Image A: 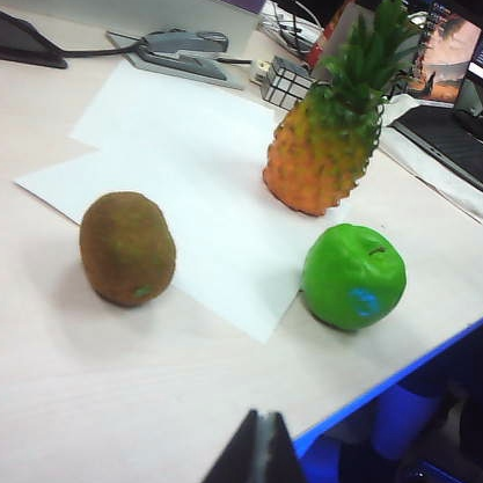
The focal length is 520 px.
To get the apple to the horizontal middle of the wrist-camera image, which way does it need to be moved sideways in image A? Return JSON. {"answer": "left"}
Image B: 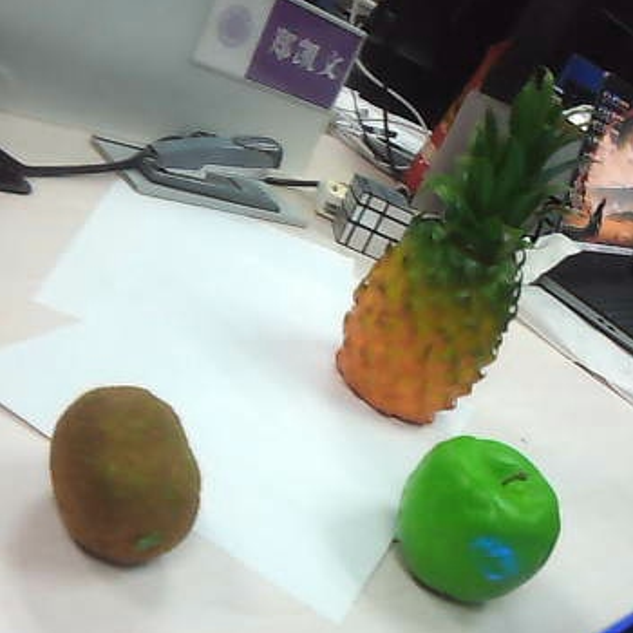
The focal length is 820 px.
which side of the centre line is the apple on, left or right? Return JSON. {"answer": "right"}
